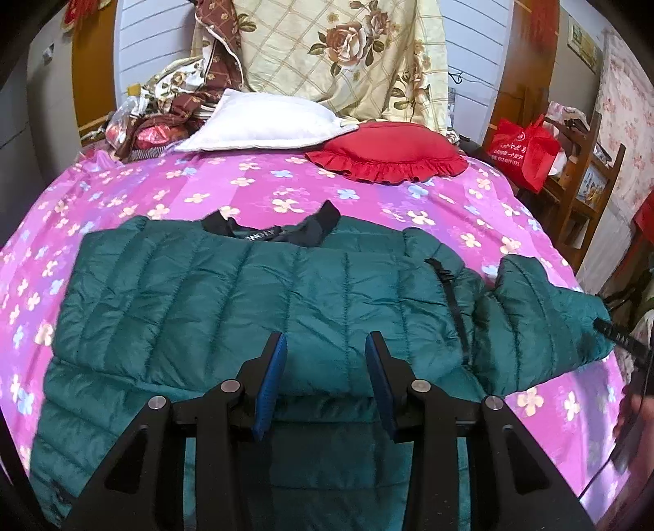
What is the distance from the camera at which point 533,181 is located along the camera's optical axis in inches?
27.61

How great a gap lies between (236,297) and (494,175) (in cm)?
72.7

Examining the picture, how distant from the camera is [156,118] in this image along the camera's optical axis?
56.4cm

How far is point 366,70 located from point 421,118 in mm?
274

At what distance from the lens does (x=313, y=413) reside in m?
0.157

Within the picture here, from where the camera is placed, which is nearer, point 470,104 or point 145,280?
point 145,280

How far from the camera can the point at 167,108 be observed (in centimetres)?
57.9

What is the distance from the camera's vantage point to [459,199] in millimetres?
472

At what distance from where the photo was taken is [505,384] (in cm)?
15.8

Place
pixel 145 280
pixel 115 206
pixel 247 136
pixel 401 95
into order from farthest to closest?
1. pixel 401 95
2. pixel 247 136
3. pixel 115 206
4. pixel 145 280

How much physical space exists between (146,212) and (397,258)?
0.403 meters

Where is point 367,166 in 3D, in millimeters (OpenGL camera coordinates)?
(79, 213, -459)

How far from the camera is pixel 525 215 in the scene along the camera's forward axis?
0.460m

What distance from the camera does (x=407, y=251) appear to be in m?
0.274

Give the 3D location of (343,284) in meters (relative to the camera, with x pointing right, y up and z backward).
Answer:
(0.014, -0.009, -0.219)

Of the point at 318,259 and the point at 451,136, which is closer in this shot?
the point at 318,259

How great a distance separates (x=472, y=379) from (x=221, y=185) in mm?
469

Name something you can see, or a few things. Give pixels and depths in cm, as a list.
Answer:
- big green jacket (229, 311): 17.9 cm
- pink flowered bed (262, 192): 40.1 cm
